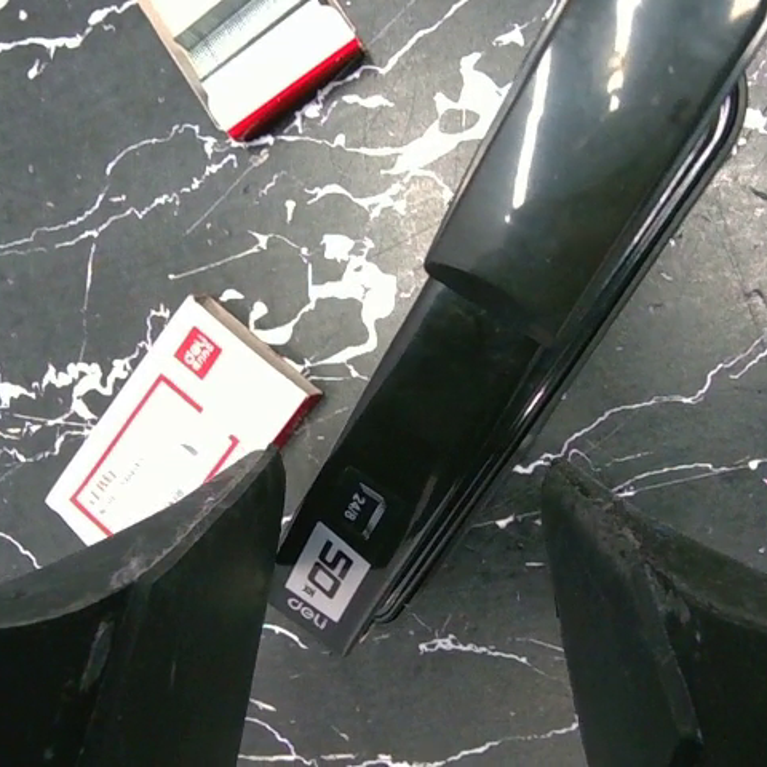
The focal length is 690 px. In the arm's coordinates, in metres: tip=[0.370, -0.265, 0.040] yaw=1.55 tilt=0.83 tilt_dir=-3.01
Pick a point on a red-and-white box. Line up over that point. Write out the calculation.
Red-and-white box: pixel (214, 400)
Spot straight below the gripper: (409, 471)
Error right in the picture ≈ -0.050 m
Error up in the picture ≈ 0.014 m
Picture right, in the arm's axes = (cos(yaw), sin(yaw)) = (cos(1.55), sin(1.55)) = (0.021, 1.000)
Picture up, in the arm's axes = (-sin(yaw), cos(yaw)) = (-1.000, 0.021)
Move = error right × picture right + error up × picture up = -0.050 × (0.021, 1.000) + 0.014 × (-1.000, 0.021) = (-0.015, -0.050) m
New position = tip + move = (0.370, -0.265) + (-0.015, -0.050) = (0.355, -0.315) m
Distance to move = √((-0.015)² + (-0.050)²) = 0.052 m
Already lined up (within 0.02 m)? 0.052 ≥ 0.02, so no
